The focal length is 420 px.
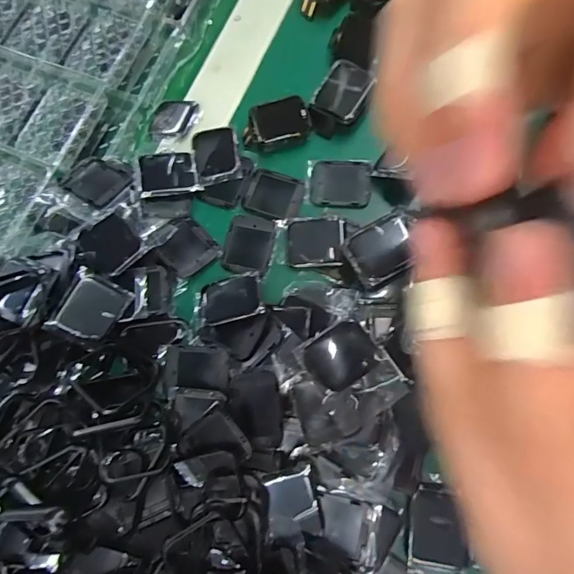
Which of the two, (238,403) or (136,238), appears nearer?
(238,403)

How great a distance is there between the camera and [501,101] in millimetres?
82

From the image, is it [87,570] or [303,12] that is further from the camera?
[303,12]

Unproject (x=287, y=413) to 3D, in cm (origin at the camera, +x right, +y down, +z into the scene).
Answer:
(0.0, 7.1, 23.5)

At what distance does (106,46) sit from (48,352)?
23.0 centimetres

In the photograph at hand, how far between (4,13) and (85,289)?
0.850ft

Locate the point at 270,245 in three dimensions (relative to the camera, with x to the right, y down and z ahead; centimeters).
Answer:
(-1.1, -2.7, 27.8)

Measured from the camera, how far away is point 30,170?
29.5 centimetres

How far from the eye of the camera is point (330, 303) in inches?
10.07

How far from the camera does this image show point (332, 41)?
0.302 metres

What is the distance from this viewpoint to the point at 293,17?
323 mm

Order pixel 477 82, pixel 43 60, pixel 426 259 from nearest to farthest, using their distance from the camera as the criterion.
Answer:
pixel 477 82 → pixel 426 259 → pixel 43 60

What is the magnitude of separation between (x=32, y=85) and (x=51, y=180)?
0.085 m

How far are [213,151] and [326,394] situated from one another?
18.3 cm

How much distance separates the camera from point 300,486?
0.225 meters

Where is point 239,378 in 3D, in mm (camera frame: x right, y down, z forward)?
(-28, 53, 241)

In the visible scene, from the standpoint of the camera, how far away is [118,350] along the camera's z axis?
10.13 inches

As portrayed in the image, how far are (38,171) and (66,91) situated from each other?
65 mm

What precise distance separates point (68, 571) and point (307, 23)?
0.388m

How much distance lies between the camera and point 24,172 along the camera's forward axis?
0.969 feet

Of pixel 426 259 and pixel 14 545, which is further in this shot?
pixel 14 545

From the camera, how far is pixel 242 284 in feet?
0.876

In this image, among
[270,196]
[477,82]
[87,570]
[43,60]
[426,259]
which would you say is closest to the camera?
[477,82]
